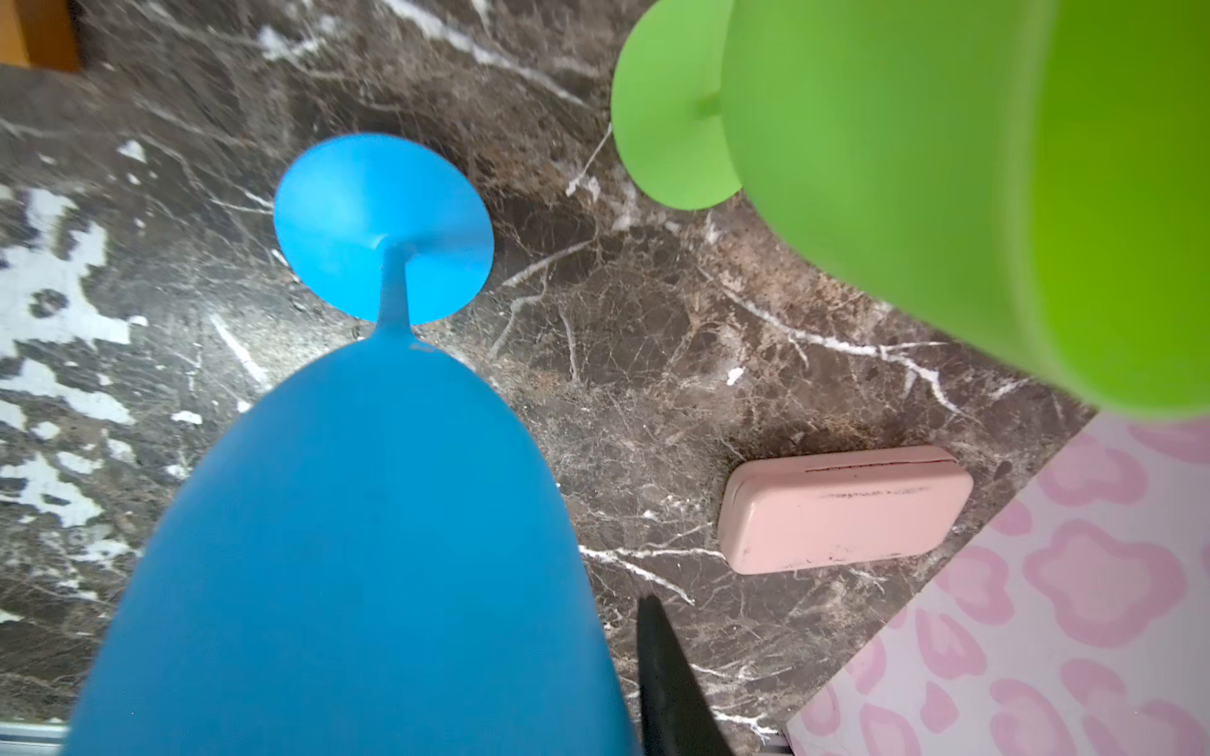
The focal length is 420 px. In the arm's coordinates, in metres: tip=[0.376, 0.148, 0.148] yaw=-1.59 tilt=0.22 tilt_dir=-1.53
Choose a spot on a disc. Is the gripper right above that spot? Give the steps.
Disc: at (334, 206)
Spot straight below the gripper: (546, 364)
Error right in the image ≈ -0.069 m
Error up in the image ≈ 0.074 m
Image right, in the arm's axes = (cos(yaw), sin(yaw)) = (cos(-1.59), sin(-1.59)) = (-0.019, -1.000)
Image up, in the arm's axes = (-sin(yaw), cos(yaw)) = (1.000, -0.019)
Move = error right × image right + error up × image up = -0.069 × (-0.019, -1.000) + 0.074 × (1.000, -0.019) = (0.075, 0.068) m
Goal = tip + move = (0.376, 0.148) + (0.075, 0.068) = (0.451, 0.216) m
Distance to move = √(0.075² + 0.068²) = 0.101 m
Lined up (within 0.02 m)? 0.101 ≥ 0.02, so no
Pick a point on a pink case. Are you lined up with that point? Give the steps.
Pink case: at (846, 508)
Spot straight below the gripper: (546, 364)
Error right in the image ≈ 0.175 m
Error up in the image ≈ -0.091 m
Image right, in the arm's axes = (cos(yaw), sin(yaw)) = (cos(-1.59), sin(-1.59)) = (-0.019, -1.000)
Image up, in the arm's axes = (-sin(yaw), cos(yaw)) = (1.000, -0.019)
Move = error right × image right + error up × image up = 0.175 × (-0.019, -1.000) + (-0.091) × (1.000, -0.019) = (-0.094, -0.173) m
Goal = tip + move = (0.376, 0.148) + (-0.094, -0.173) = (0.282, -0.025) m
Distance to move = √((-0.094)² + (-0.173)²) = 0.197 m
Lined up (within 0.02 m)? 0.197 ≥ 0.02, so no
